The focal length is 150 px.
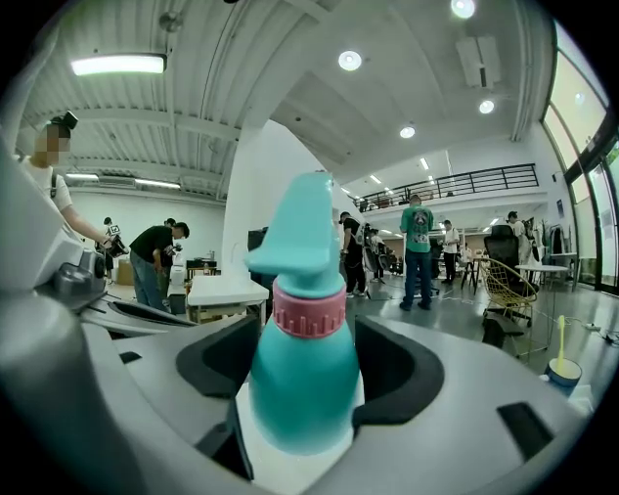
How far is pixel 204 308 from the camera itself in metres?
0.69

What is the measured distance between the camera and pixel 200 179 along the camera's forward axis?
2849mm

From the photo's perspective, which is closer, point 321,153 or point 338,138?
point 338,138

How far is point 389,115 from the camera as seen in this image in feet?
12.25

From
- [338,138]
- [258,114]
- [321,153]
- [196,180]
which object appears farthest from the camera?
[321,153]

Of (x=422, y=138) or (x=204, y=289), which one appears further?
(x=422, y=138)

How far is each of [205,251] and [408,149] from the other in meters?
8.02

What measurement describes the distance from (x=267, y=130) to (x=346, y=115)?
11.758 feet

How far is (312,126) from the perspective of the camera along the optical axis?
4648mm

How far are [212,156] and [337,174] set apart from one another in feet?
20.53

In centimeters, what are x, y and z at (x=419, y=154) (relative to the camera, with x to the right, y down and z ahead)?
(419.6, -353.3, 429.7)

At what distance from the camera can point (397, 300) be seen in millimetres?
2181

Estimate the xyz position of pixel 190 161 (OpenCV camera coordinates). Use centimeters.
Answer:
(-251.2, -179.5, 231.8)

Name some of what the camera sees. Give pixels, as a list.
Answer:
- bottle [304,374]

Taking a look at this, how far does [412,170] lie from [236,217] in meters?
7.15

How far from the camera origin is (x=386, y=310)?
70.77 inches

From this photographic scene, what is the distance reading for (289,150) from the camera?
2769mm

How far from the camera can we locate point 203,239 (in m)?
3.86
